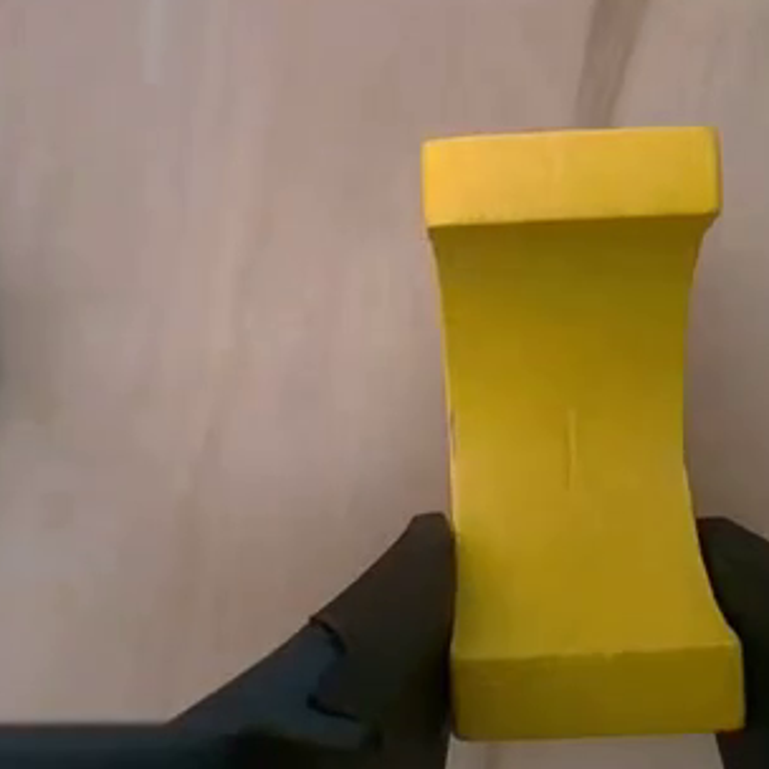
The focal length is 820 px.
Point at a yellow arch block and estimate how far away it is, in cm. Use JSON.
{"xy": [567, 213], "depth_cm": 7.9}
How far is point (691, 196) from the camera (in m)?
0.08
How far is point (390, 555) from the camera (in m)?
0.09
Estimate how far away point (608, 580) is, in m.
0.09
